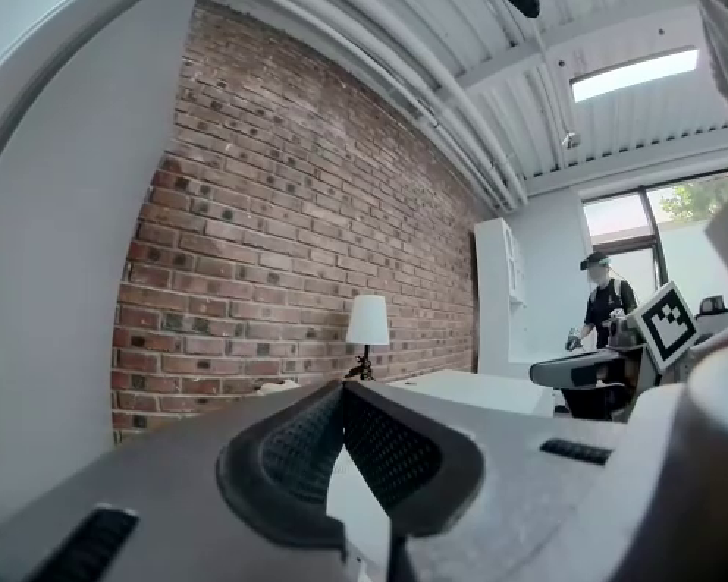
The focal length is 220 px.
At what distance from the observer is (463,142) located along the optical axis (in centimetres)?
162.8

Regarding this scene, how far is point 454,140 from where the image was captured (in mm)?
1587

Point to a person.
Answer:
[605,308]

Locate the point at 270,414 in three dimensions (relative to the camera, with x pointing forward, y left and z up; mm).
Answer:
(75, 35, -48)

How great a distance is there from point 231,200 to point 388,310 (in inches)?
31.76

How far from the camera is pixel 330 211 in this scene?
862mm

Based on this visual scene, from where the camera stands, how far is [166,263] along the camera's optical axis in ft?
1.52

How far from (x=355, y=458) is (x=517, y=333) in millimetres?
2414

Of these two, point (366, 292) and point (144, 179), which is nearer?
point (144, 179)

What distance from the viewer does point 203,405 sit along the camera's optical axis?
507mm

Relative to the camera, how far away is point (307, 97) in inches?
31.53

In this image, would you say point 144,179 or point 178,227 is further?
point 178,227

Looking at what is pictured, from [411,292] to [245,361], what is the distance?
34.75 inches

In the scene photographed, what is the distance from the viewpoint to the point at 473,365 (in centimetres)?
178.4

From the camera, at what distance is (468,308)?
175.0 centimetres

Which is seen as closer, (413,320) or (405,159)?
(413,320)

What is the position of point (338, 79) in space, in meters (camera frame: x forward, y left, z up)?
(0.949, 0.113, 1.205)

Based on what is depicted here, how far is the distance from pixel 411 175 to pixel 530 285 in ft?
7.01
